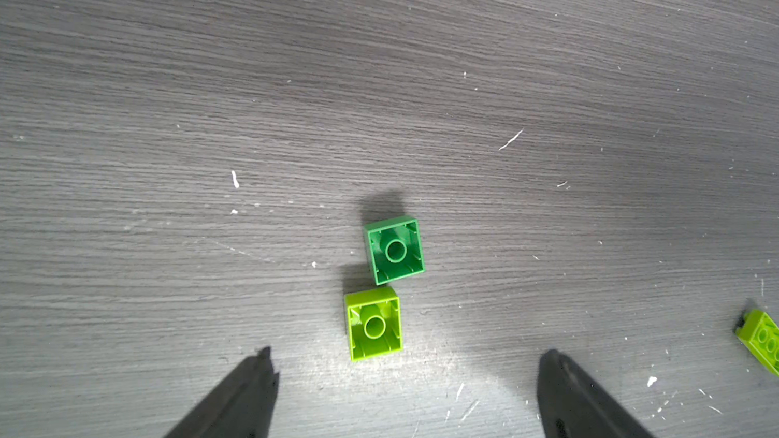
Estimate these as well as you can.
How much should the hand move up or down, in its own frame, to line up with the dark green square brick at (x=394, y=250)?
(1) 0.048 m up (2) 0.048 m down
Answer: (2)
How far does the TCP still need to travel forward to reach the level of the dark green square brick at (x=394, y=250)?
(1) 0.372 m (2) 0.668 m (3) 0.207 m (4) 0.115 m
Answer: (4)
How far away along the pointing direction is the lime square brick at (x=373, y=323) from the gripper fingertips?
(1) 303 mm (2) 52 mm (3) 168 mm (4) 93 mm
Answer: (4)
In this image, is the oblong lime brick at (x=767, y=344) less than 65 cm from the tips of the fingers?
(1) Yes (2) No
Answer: (1)
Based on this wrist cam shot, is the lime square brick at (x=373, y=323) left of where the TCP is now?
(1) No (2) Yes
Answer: (2)
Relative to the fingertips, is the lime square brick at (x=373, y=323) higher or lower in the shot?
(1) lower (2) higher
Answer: (2)
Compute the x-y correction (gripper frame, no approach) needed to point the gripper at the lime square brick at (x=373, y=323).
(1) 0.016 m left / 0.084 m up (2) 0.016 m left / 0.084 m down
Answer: (2)
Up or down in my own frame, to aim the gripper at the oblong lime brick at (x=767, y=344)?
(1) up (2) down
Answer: (2)
